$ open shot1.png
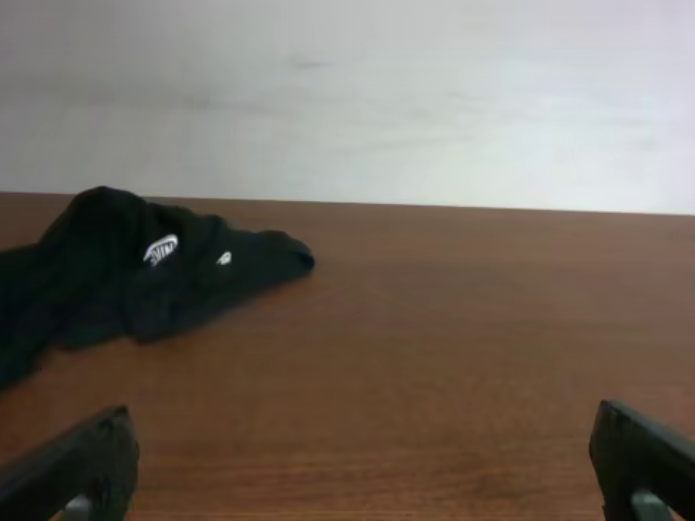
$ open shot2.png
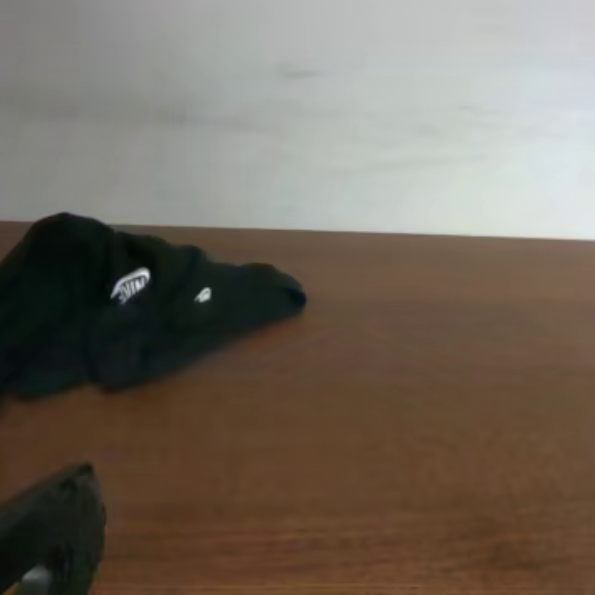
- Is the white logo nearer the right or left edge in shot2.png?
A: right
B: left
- B
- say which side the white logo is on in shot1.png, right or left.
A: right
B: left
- B
